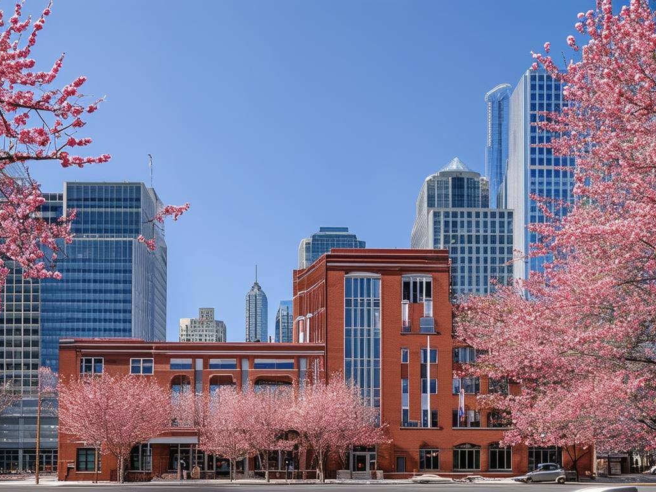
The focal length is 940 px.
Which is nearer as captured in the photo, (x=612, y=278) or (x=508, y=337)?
(x=612, y=278)

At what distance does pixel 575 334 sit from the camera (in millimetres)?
23178

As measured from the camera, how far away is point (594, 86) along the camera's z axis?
19875mm

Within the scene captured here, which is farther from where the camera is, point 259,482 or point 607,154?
point 259,482

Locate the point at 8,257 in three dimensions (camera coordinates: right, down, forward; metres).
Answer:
(-5.12, 0.19, 15.06)

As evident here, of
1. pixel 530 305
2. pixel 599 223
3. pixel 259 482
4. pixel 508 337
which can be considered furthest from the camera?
pixel 259 482

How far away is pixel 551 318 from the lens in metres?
25.6

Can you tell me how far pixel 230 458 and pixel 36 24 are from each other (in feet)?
225

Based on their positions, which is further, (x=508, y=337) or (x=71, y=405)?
(x=71, y=405)

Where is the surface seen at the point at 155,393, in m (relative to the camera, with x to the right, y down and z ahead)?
(-14.21, 12.15, 77.88)

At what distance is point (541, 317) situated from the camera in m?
24.3

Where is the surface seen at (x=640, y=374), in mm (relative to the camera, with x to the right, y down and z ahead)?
(9058, 3726, 27532)

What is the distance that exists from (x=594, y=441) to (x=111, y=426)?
4019 cm

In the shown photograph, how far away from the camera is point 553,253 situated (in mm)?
27216

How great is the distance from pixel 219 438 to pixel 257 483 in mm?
5667

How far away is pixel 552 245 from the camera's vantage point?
23.7 metres

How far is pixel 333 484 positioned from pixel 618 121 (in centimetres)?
5557

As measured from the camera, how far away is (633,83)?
1813 cm

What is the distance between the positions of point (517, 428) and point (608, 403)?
79.6 ft

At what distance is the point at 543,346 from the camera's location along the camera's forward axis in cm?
2658

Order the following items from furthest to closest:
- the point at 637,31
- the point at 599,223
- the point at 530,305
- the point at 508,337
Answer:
the point at 508,337, the point at 530,305, the point at 599,223, the point at 637,31

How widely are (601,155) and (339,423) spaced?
5724 cm

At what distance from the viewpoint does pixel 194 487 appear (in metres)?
66.1
